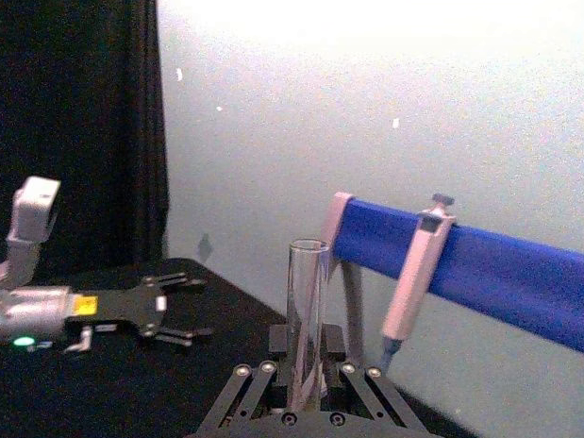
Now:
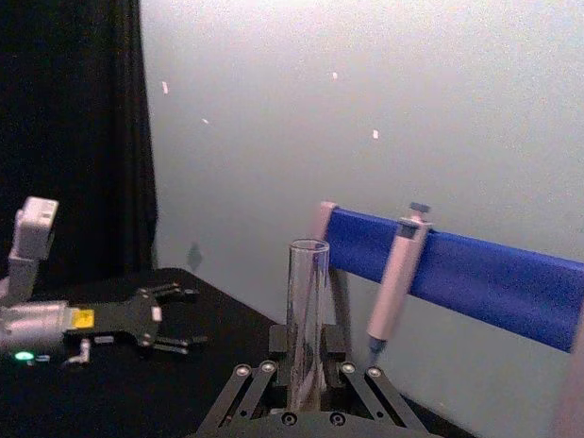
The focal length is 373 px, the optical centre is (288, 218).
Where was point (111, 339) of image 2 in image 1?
[113, 328]
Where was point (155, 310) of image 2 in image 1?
[159, 299]
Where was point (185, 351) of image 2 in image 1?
[188, 343]
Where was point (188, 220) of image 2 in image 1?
[198, 210]
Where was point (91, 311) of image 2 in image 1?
[93, 298]
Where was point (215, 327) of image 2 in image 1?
[222, 320]
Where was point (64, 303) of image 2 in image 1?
[66, 289]
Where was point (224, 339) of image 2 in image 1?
[230, 332]
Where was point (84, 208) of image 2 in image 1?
[95, 195]
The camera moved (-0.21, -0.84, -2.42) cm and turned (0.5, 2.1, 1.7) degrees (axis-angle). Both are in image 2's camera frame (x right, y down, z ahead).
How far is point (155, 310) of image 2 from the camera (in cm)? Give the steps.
Same point in image 1: (159, 299)
Lens distortion: small
With the camera's turn undone = (159, 299) rotated by (-0.5, -2.1, -1.7) degrees = (146, 308)
Parallax in x = 146 - 155 = -9 px, too small to triangulate
Depth by eye ≈ 44.3 cm
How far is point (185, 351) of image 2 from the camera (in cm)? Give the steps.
Same point in image 1: (188, 343)
Lens distortion: small
With the camera's turn undone = (188, 343) rotated by (-0.5, -2.1, -1.7) degrees = (177, 351)
Parallax in x = 177 - 185 = -8 px, too small to triangulate
Depth by eye ≈ 41.4 cm
